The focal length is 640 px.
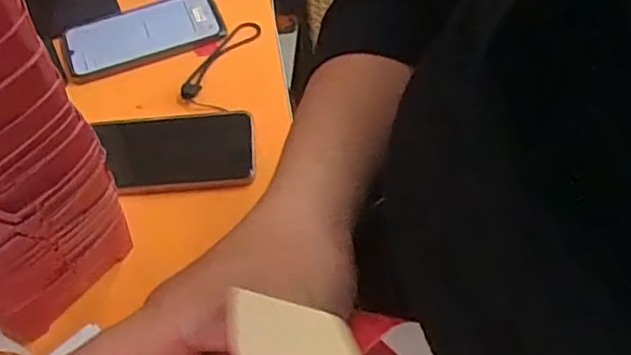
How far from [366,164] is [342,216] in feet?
0.097

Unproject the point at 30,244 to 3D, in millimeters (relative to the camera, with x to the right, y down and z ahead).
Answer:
(-178, 42, 383)

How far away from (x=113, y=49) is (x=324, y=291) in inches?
19.58

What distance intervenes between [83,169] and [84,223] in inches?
2.22

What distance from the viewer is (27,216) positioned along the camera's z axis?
1.184 feet

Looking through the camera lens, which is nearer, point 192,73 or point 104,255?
point 104,255

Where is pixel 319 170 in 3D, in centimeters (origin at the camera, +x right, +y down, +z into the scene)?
(0.2, -0.3, 27.4)

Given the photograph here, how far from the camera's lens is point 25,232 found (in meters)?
0.369

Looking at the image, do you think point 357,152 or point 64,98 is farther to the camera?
point 64,98

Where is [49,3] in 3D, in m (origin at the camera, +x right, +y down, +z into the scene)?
(-0.307, -0.200, 0.697)

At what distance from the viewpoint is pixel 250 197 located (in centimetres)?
56.3

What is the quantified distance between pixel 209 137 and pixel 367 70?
1.035 feet

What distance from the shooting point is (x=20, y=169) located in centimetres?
33.6

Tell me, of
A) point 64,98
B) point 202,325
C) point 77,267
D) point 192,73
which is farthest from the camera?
point 192,73

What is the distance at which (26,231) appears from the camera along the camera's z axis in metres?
0.369

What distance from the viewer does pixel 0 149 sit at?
315mm

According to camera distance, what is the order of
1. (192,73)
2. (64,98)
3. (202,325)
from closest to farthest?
(202,325), (64,98), (192,73)

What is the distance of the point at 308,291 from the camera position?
0.743ft

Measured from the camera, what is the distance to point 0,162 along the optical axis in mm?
319

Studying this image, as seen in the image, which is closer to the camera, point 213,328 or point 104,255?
point 213,328

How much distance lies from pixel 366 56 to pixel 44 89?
0.167m

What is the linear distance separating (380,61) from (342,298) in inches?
5.35

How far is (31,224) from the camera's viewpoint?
36.9 cm
